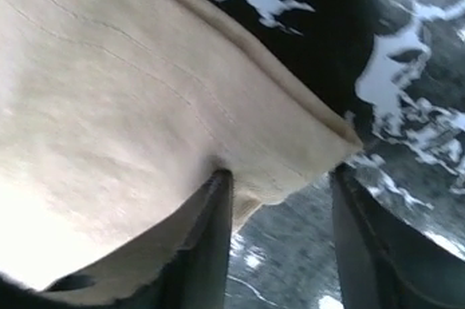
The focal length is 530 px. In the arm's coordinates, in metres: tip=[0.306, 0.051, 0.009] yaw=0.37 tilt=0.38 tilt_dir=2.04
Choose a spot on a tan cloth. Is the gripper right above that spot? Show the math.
Tan cloth: pixel (50, 92)
Spot straight below the gripper: (280, 185)
Gap right in the picture ≈ -0.059 m
Gap up in the picture ≈ 0.029 m
Picture right, in the arm's axes = (cos(yaw), sin(yaw)) = (cos(0.37), sin(0.37)) = (0.932, 0.362)
Picture up, in the arm's axes = (-sin(yaw), cos(yaw)) = (-0.362, 0.932)
Move = gap right × picture right + gap up × picture up = -0.059 × (0.932, 0.362) + 0.029 × (-0.362, 0.932) = (-0.065, 0.006) m
Target = tip + move = (0.306, 0.051) + (-0.065, 0.006) = (0.241, 0.057) m
Distance to move = √((-0.065)² + 0.006²) = 0.065 m
Lined up (within 0.02 m)? 0.065 ≥ 0.02, so no
